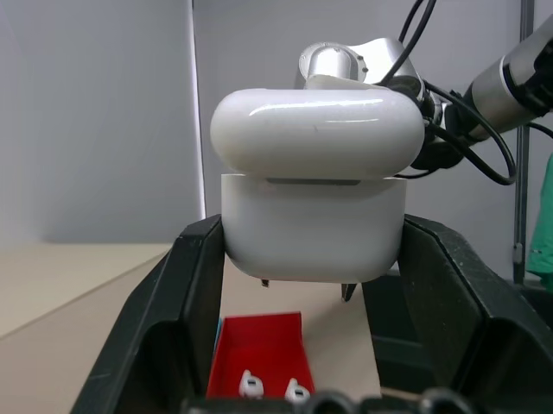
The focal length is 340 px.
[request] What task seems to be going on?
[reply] Handling a small white case
[request] Find the distance between the white case near (313, 196) and the camera. In centimeters, please.
[reply] Roughly 8.7 centimetres from the viewpoint.
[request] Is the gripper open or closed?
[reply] It is partly open, with its fingers closed around an object.
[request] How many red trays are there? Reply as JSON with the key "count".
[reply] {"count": 1}
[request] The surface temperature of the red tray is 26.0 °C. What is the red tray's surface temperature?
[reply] 26.0 °C
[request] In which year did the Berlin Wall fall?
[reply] The Berlin Wall fell in 1989.
[request] Going by depth from the camera, is pixel (123, 316) the nearer one relative to pixel (407, 244)? Write 1 for yes and 0 for no.
[reply] 1
